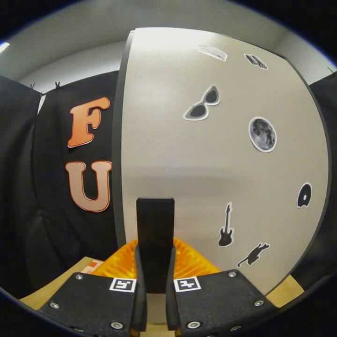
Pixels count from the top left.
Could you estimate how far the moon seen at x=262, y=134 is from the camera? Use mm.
157 mm from the camera.
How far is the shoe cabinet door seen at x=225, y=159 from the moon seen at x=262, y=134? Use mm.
My estimate is 65 mm.
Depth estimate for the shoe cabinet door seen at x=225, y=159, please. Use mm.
159 mm.
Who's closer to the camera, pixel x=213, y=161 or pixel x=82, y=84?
Pixel x=213, y=161, I think.
